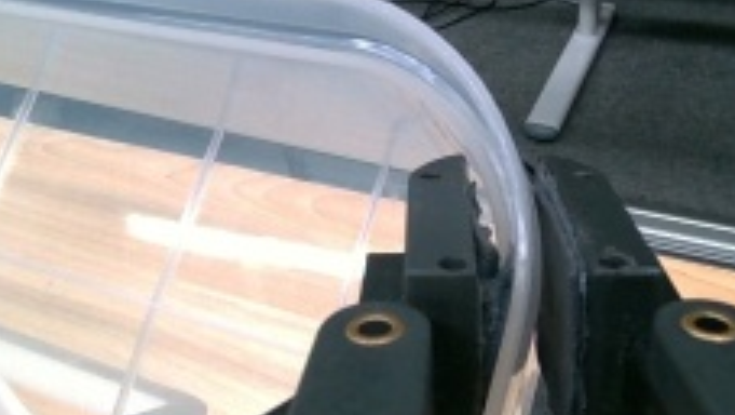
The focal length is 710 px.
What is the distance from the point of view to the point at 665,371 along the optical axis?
0.07 metres

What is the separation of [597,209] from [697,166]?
129.2 centimetres

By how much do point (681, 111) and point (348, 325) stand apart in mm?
1433

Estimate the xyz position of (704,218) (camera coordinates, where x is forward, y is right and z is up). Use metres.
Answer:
(1.160, 0.582, -0.021)

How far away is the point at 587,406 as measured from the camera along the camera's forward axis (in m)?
0.08

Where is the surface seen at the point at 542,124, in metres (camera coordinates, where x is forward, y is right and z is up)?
(1.335, 0.342, 0.160)

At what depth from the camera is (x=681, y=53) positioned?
1.47 metres

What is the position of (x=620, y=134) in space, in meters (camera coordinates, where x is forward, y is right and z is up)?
(1.329, 0.496, 0.142)

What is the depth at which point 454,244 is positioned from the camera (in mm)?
81

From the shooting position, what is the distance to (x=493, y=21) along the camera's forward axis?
1666 millimetres

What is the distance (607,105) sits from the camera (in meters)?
1.39

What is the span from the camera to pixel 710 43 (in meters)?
1.48

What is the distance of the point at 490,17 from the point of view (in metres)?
1.68

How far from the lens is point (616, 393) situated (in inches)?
3.02
